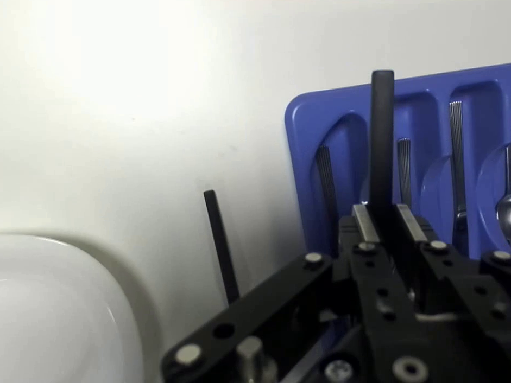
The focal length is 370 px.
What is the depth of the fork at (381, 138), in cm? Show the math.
True size ~ 6.4 cm
Edges: (380, 220), (382, 70)
Apparent size = sqrt((382 - 380)**2 + (220 - 70)**2) = 150 px
Depth = focal length * true size / apparent size = 370 * 6.4 / 150 = 15.8 cm
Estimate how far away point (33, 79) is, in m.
0.288
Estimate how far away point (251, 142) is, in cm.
33.7
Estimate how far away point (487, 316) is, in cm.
8.5
